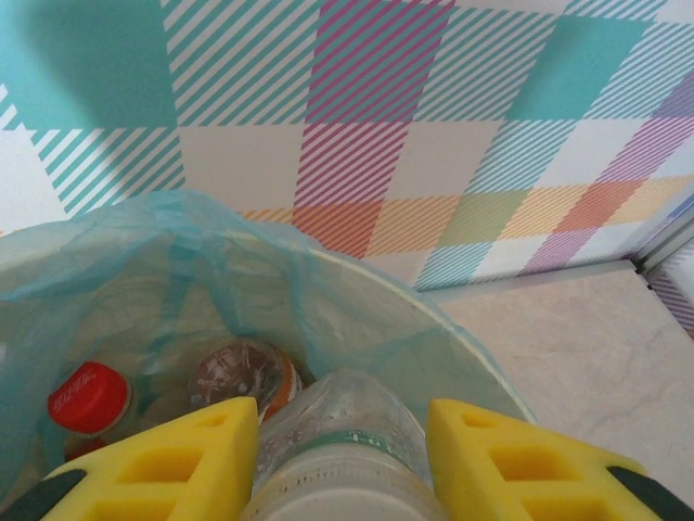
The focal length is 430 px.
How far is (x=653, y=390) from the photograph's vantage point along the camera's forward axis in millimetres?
531

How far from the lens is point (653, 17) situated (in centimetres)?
32.0

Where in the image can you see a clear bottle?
(345,450)

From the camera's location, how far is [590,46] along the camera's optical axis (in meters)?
0.324

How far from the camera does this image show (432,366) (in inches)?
7.01

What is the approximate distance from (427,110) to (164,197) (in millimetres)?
234

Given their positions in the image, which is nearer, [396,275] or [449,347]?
[449,347]

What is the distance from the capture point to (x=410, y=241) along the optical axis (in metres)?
0.476

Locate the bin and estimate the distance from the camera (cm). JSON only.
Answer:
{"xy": [434, 331], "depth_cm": 17.1}

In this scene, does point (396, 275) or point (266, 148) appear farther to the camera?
point (396, 275)

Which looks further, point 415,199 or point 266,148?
point 415,199

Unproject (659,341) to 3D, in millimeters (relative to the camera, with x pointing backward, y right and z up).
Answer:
(-581, 440, -110)

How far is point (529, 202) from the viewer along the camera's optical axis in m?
0.481

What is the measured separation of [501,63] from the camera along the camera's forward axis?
0.315 m

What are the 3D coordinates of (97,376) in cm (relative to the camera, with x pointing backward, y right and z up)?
(-19.3, -11.2, -5.2)

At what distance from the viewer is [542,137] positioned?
0.396m

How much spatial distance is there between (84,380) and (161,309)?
4.6 centimetres

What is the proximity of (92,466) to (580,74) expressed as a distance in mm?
410

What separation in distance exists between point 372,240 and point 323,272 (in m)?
0.278
